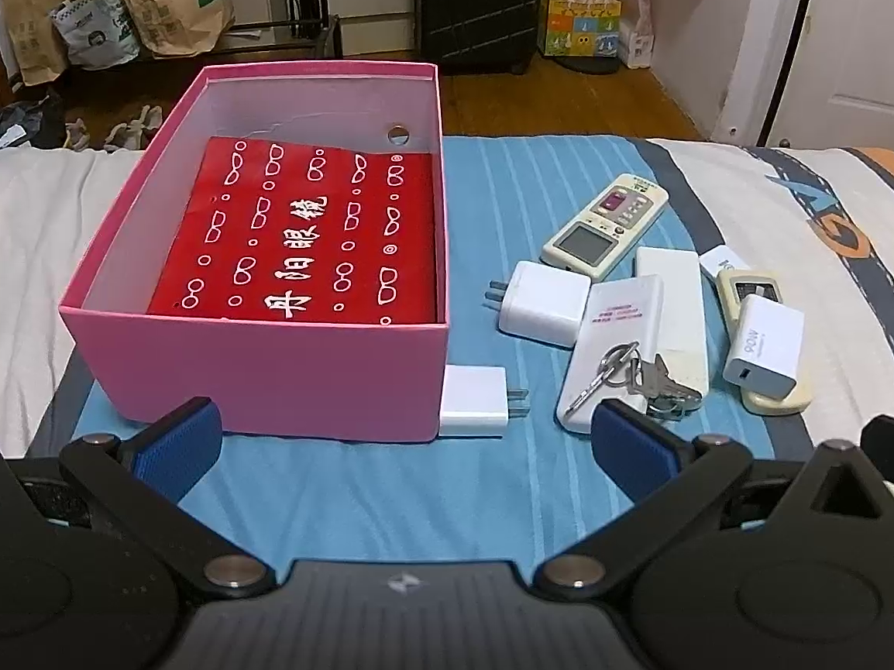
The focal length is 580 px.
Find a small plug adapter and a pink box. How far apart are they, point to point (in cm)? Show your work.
Small plug adapter: pixel (475, 403), depth ≈ 33.4 cm
Pink box: pixel (269, 368), depth ≈ 28.4 cm
Offset in the image plane ≈ 11.4 cm
Depth offset = 33.4 − 28.4 = 5.0 cm
Straight-line distance = √(offset in the image plane² + depth offset²) = √(11.4² + 5.0²) = 12.4 cm
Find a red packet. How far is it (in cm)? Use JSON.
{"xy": [308, 236], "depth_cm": 43.5}
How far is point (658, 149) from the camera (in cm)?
57.3
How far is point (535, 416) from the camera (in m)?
0.35
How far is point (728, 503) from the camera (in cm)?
7.6
